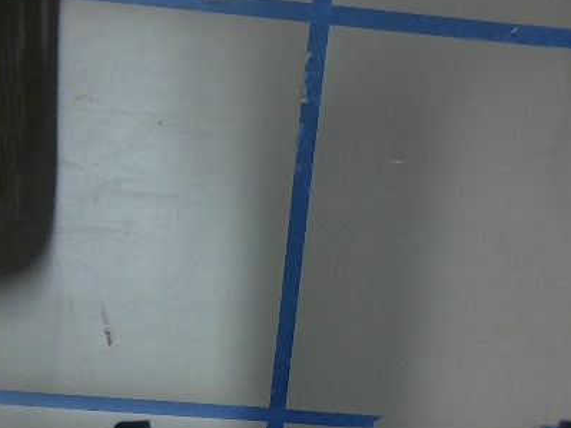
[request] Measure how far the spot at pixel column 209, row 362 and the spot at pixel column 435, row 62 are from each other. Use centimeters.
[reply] Just about 21.4 cm.
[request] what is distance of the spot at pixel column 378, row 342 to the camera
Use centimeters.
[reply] Somewhere near 39.4 cm.
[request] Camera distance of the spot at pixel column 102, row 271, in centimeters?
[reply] Around 37.7 cm.
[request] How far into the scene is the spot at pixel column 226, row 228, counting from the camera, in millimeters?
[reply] It's 370 mm away.
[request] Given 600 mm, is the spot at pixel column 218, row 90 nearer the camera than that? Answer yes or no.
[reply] yes
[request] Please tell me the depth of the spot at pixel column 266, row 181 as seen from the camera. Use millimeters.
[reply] The spot at pixel column 266, row 181 sits about 363 mm away.
